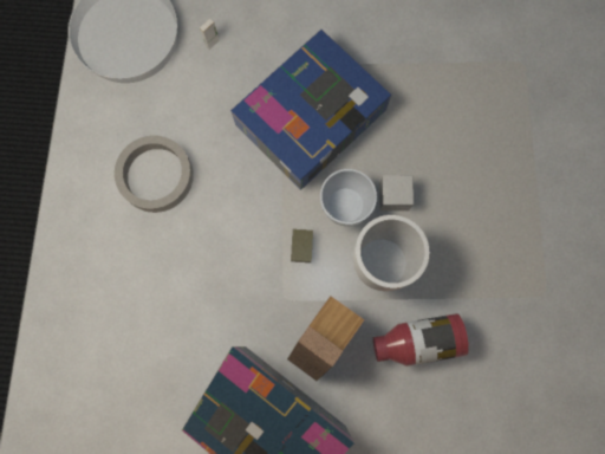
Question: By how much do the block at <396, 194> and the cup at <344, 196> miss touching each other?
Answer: 0.010 m

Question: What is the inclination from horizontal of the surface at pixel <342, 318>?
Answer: 0°

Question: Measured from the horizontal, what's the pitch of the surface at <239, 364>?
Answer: 48°

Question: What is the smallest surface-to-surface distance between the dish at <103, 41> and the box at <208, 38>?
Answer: 0.036 m

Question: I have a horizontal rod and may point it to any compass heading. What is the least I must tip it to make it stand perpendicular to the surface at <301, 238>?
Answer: 90°

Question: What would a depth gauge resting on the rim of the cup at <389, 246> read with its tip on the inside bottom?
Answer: 0.098 m

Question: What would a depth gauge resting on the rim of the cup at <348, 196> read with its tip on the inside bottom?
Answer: 0.049 m

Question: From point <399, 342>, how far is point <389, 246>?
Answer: 0.129 m

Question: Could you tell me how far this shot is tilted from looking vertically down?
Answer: 11°

